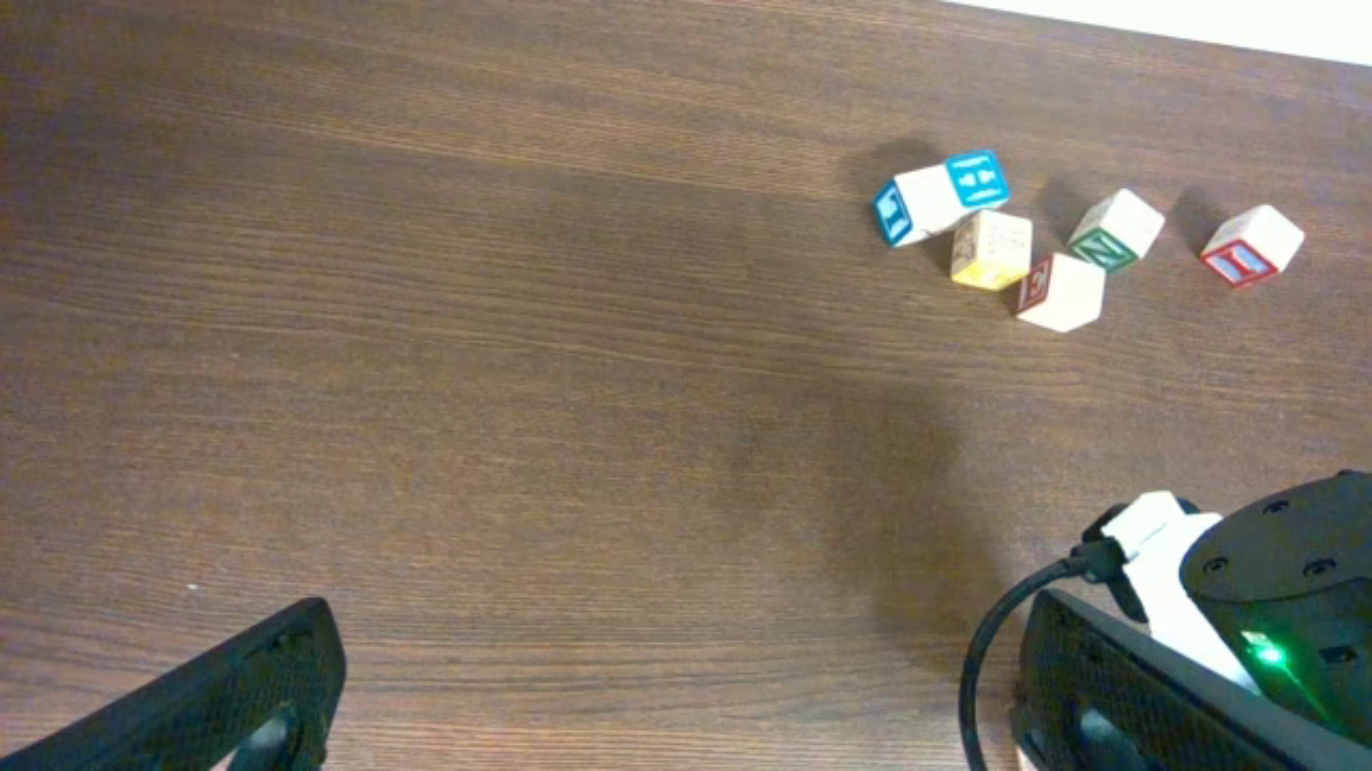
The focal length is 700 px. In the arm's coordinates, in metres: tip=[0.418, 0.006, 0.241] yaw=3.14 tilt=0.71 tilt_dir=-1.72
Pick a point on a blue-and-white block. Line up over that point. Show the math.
Blue-and-white block: at (931, 195)
Spot straight below the gripper: (620, 579)
Offset right in the image ≈ 0.158 m
Offset up in the image ≈ 0.200 m
Image right, in the arm's axes = (cos(yaw), sin(yaw)) = (cos(3.14), sin(3.14)) = (-1.000, 0.002)
Image up, in the arm's axes = (-sin(yaw), cos(yaw)) = (-0.002, -1.000)
Move = offset right × image right + offset up × image up = 0.158 × (-1.000, 0.002) + 0.200 × (-0.002, -1.000) = (-0.158, -0.200) m
Target = tip + move = (0.418, 0.006) + (-0.158, -0.200) = (0.260, -0.194) m
Distance to move = √((-0.158)² + (-0.200)²) = 0.255 m
Lined up before moving (within 0.02 m)? 0.255 ≥ 0.02, so no
